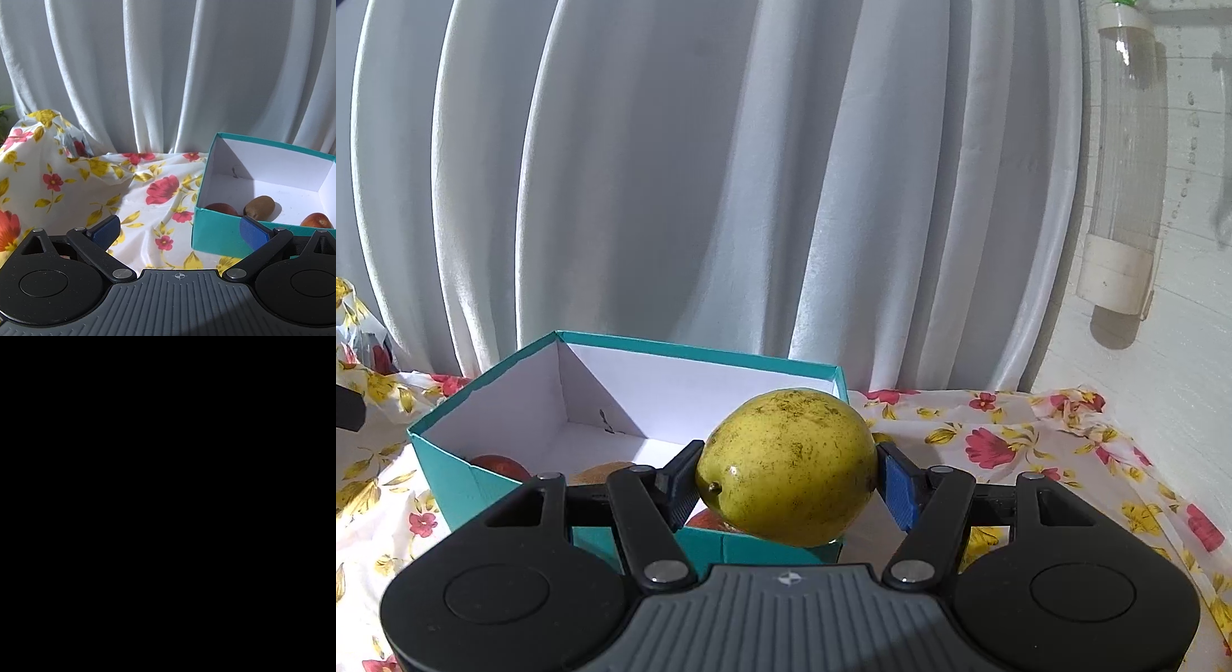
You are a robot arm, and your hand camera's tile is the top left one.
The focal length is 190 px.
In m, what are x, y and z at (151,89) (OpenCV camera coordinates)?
(-0.035, -0.163, 0.379)

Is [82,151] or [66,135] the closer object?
[66,135]

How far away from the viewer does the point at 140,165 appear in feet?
1.529

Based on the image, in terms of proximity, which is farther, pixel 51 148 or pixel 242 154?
pixel 242 154

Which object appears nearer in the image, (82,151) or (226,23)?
(226,23)

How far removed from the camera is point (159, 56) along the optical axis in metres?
0.340

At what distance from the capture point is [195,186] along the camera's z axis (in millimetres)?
407

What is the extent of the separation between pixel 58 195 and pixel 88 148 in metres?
0.204

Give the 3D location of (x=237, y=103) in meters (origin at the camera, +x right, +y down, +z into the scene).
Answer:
(0.160, -0.153, 0.416)

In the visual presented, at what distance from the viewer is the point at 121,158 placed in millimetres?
457

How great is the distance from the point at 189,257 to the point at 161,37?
15.80 inches

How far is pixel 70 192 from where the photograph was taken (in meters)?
0.351

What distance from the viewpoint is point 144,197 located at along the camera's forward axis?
0.391 meters

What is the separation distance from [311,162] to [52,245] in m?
0.448

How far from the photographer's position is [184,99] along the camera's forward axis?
1.275 feet

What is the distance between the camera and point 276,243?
0.252 feet

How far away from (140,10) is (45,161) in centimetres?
33.1

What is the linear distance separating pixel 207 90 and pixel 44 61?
405 mm

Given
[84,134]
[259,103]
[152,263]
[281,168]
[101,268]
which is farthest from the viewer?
[84,134]

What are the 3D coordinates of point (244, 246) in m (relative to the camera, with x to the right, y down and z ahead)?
(0.110, 0.114, 0.246)

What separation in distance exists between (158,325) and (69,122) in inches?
19.11

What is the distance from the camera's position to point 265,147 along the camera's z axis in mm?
358

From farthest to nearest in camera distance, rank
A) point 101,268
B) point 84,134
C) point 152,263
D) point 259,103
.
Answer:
1. point 84,134
2. point 259,103
3. point 152,263
4. point 101,268
